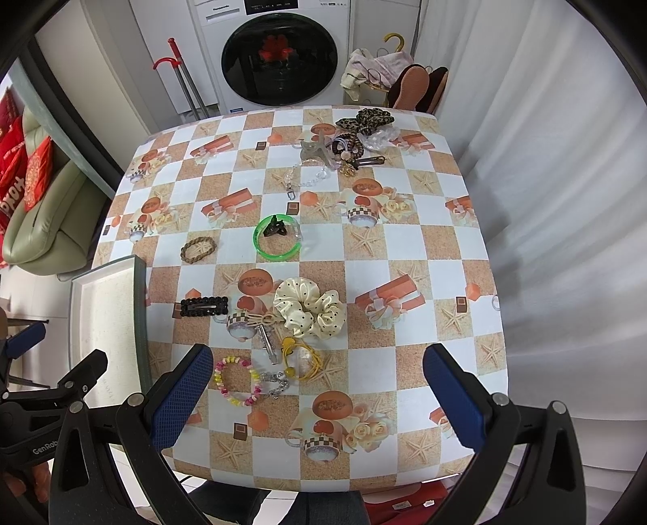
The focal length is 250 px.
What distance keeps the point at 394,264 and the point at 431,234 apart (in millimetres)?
90

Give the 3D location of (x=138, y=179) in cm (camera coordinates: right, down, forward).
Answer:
(-42.0, -22.8, 44.3)

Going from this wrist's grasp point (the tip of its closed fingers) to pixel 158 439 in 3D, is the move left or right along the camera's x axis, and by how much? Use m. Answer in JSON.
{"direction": "left", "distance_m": 0.054}

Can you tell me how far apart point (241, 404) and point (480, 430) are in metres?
0.317

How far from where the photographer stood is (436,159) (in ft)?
1.429

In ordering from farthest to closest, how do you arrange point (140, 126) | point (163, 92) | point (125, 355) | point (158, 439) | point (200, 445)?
point (163, 92) > point (140, 126) > point (125, 355) > point (200, 445) > point (158, 439)

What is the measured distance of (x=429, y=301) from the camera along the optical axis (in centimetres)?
34.2

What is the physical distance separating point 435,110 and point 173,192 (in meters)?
0.895

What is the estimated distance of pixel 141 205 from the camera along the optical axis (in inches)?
16.42

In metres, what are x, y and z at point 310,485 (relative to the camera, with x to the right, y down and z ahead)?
(-0.009, 0.287, 0.250)

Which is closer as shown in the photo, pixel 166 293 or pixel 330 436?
pixel 330 436

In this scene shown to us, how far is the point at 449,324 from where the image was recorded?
1.078 ft

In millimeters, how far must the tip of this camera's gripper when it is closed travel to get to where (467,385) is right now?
79

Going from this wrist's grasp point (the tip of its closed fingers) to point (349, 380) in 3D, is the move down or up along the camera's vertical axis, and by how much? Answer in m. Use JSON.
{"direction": "down", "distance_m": 0.103}

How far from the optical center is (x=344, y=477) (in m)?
0.254

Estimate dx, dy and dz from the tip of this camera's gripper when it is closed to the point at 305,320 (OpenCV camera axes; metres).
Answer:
(-0.016, 0.018, 0.170)

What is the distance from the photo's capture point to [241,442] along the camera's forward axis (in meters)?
0.278

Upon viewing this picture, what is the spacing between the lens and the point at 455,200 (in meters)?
0.402

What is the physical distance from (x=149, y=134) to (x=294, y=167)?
82.7cm

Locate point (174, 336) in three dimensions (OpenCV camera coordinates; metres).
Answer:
(-0.220, 0.094, 0.332)

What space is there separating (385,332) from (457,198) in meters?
0.294

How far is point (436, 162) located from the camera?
0.433 meters

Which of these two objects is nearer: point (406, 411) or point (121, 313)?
point (406, 411)

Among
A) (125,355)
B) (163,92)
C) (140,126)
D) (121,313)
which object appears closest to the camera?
(125,355)

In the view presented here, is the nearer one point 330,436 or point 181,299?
point 330,436

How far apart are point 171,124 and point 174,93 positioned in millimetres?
167

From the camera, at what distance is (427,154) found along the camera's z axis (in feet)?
1.442
